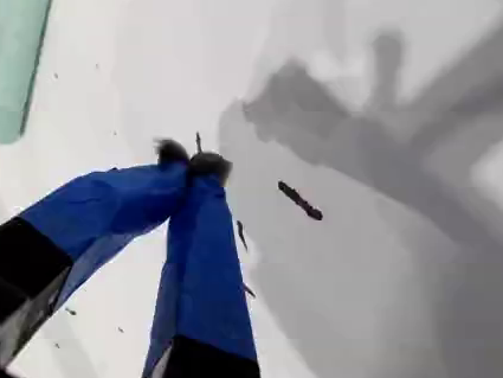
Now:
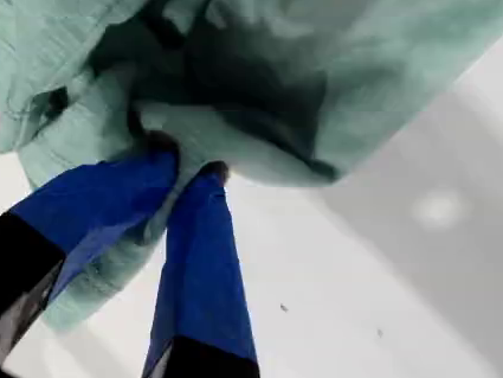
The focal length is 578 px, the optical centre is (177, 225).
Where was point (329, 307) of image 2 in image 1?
[72, 75]
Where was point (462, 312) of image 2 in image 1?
[142, 41]
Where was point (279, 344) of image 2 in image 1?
[50, 132]
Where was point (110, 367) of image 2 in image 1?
out of view
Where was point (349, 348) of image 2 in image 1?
[86, 117]
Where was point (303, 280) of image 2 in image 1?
[56, 52]
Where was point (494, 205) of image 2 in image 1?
out of view
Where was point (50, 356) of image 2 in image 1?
out of view
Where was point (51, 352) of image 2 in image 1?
out of view
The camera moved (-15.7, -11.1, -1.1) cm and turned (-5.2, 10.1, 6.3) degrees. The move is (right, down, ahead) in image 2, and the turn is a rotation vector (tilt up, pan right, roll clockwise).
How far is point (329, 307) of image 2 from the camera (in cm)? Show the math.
In image 1: (72, 75)
Lens distortion: small
Corrected for the turn = (72, 75) rotated by (5.2, -10.1, -6.3) degrees = (-63, 27)
Parallax in x = -63 − 329 = -392 px
Pixels from centre = -63 − 177 = -240 px
Depth = (focal length × move right − pixels from centre × move ahead) ÷ parallax = (578 × (-15.7) − (-240) × (-1.1)) ÷ (-392) = (-9074.6 − 264) ÷ (-392) = -9338.6 ÷ (-392) = 23.8 cm
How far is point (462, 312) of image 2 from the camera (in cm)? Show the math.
In image 1: (142, 41)
Lens distortion: small
Corrected for the turn = (142, 41) rotated by (5.2, -10.1, -6.3) degrees = (10, -14)
Parallax in x = 10 − 462 = -452 px
Pixels from centre = 10 − 177 = -167 px
Depth = (focal length × move right − pixels from centre × move ahead) ÷ parallax = (578 × (-15.7) − (-167) × (-1.1)) ÷ (-452) = (-9074.6 − 183.7) ÷ (-452) = -9258.3 ÷ (-452) = 20.5 cm
